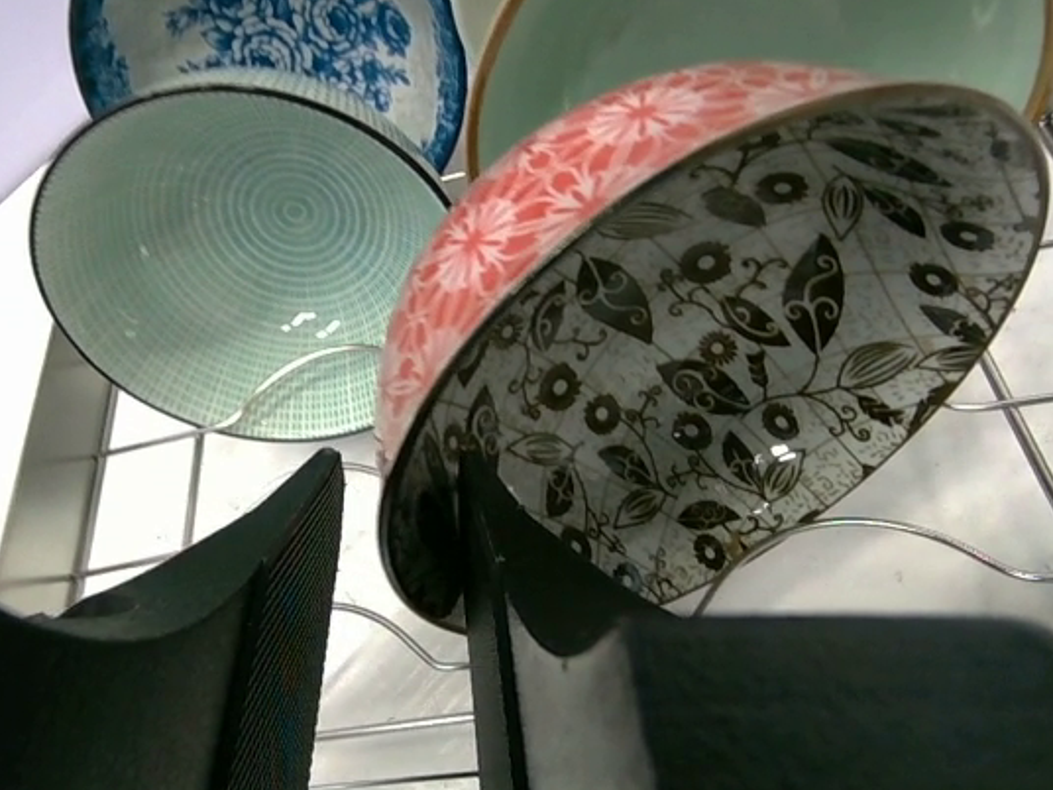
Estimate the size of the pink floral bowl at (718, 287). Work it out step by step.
Physical size ≈ 10.8 cm
Opposite edges: (381, 506), (1014, 114)
Apparent size = √((1014 - 381)² + (506 - 114)²) = 745 px
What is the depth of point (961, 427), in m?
0.211
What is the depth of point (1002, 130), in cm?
11.2
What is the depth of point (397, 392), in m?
0.117
